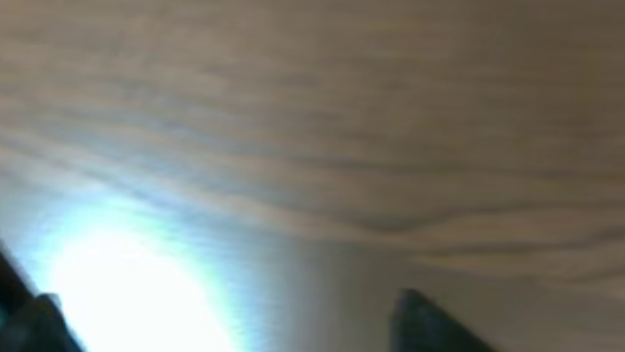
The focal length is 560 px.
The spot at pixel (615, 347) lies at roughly 36.7 cm from the camera.
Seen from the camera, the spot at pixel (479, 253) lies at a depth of 35.1 cm.
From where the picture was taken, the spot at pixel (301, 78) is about 32.3 cm away.
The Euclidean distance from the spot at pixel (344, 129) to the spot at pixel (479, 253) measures 10.8 cm.
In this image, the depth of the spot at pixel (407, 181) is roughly 33.9 cm.
